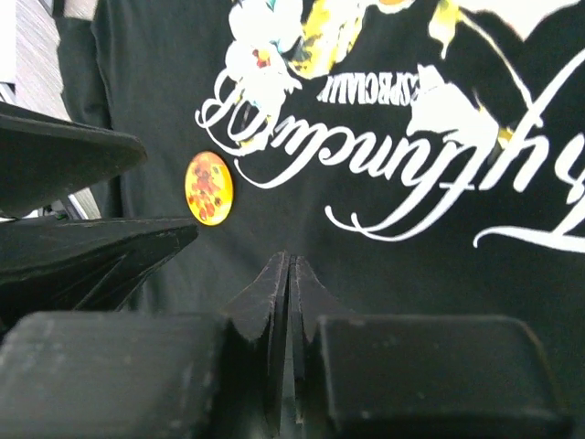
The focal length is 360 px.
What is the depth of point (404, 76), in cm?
12.9
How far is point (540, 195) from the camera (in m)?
0.110
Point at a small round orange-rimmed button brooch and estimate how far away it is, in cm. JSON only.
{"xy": [207, 178], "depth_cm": 21.1}
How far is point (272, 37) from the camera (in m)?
0.170
